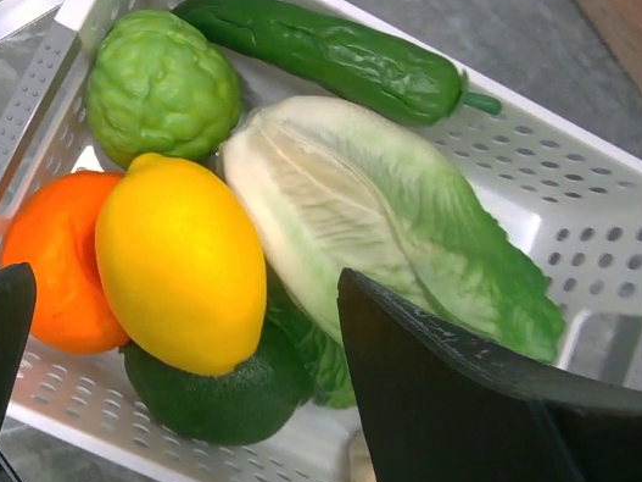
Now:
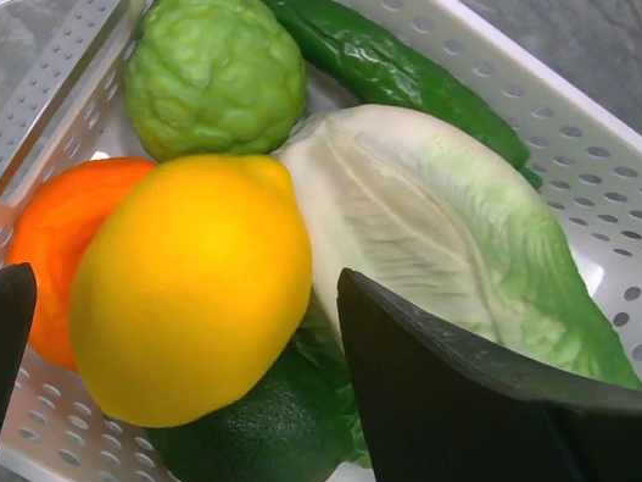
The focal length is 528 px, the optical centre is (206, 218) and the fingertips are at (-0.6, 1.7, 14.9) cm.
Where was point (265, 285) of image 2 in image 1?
[227, 259]
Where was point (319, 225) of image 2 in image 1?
[262, 199]
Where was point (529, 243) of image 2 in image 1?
[439, 195]
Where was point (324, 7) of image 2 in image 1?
[253, 8]
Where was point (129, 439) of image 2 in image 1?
[128, 403]
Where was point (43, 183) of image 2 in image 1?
[32, 196]
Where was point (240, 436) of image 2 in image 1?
[212, 386]
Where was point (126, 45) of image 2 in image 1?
[85, 72]
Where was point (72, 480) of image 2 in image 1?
[78, 428]
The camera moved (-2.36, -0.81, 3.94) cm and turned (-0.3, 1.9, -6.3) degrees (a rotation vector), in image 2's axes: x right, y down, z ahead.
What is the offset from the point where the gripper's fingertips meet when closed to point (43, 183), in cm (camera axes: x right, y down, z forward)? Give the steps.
Match in image 1: (32, 196)
Lens distortion: small
Corrected for the turn = (32, 196) rotated by (0.3, -1.9, 6.3) degrees = (16, 173)
Parallax in x = 16 - 43 = -27 px
Pixels from centre = 16 - 206 = -190 px
Depth = (focal length * move right - pixels from centre * move ahead) / parallax = (528 * (-2.36) - (-190) * 3.94) / (-27) = (-1246.08 - (-748.6)) / (-27) = -497.48 / (-27) = 18.4 cm
Right of the camera = (x - centre x) * depth / focal length = (43 - 206) * 18.4 / 528 = -5.7 cm
Down from the camera = (y - centre y) * depth / focal length = (183 - 218) * 18.4 / 528 = -1.2 cm
From the fingertips = (right, down, depth) - fingertips = (-5.7, -1.2, 18.4) - (-0.6, 1.7, 14.9) = (-5.1, -2.9, 3.5) cm
Between the fingers? no
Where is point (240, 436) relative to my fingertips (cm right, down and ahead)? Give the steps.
Match in image 1: (212, 386)
Lens distortion: small
Corrected for the turn = (212, 386) rotated by (0.3, -1.9, 6.3) degrees = (176, 382)
Parallax in x = 176 - 240 = -64 px
Pixels from centre = 176 - 206 = -30 px
Depth = (focal length * move right - pixels from centre * move ahead) / parallax = (528 * (-2.36) - (-30) * 3.94) / (-64) = (-1246.08 - (-118.2)) / (-64) = -1127.88 / (-64) = 17.6 cm
Right of the camera = (x - centre x) * depth / focal length = (240 - 206) * 17.6 / 528 = 1.1 cm
Down from the camera = (y - centre y) * depth / focal length = (436 - 218) * 17.6 / 528 = 7.3 cm
From the fingertips = (right, down, depth) - fingertips = (1.1, 7.3, 17.6) - (-0.6, 1.7, 14.9) = (1.7, 5.6, 2.7) cm
Between the fingers? no
